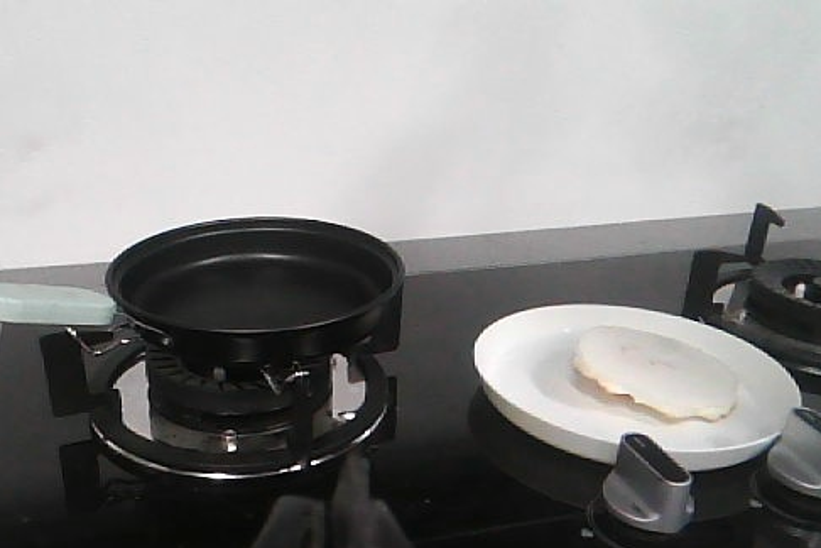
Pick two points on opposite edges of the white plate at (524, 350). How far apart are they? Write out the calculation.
Actual size ≈ 18.0 cm
Edge pixels: (479, 371), (799, 402)
Size in pixels = √((799 − 479)² + (402 − 371)²) = 321 px
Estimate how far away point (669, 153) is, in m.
0.837
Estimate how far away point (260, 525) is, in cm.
39.8
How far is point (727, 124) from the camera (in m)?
0.838
